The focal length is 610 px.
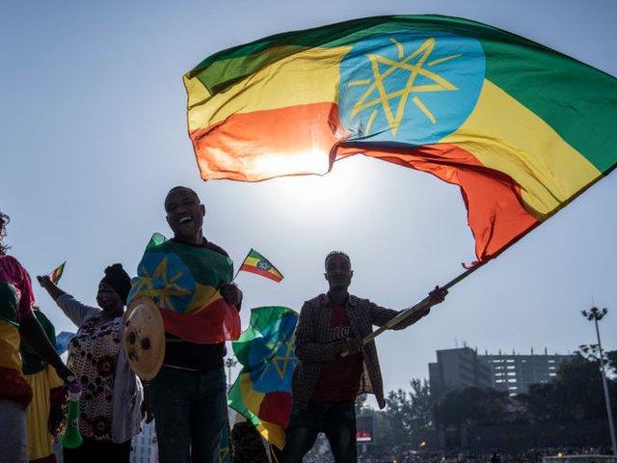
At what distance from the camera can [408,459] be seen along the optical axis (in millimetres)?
71924

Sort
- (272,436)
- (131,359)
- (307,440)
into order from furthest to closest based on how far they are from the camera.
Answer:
(272,436)
(307,440)
(131,359)

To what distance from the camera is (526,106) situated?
14.0 ft

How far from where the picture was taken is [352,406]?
516 centimetres

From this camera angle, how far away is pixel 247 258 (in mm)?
10557

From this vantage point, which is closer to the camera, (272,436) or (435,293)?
(435,293)

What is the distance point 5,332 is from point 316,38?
9.78ft

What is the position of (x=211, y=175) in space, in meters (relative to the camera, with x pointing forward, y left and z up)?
(4.72, 0.76, 0.44)

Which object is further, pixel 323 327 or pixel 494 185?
pixel 323 327

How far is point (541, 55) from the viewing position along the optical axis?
4.30 meters

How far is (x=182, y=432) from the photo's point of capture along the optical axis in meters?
3.84

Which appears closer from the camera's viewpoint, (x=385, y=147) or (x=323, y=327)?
(x=385, y=147)

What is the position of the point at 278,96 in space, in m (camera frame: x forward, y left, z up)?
(4.63, 0.23, 1.04)

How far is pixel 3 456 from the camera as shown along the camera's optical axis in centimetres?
310

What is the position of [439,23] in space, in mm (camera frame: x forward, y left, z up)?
(4514, -970, 1546)

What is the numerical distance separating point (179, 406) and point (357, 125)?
7.78ft

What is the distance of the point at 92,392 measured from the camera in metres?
4.80

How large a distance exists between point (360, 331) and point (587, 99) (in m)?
2.59

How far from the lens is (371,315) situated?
550 centimetres

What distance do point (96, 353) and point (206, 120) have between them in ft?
6.95

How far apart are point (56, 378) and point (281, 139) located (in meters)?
3.34

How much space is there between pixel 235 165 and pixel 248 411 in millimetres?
4681

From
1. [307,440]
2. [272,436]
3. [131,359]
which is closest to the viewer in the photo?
[131,359]
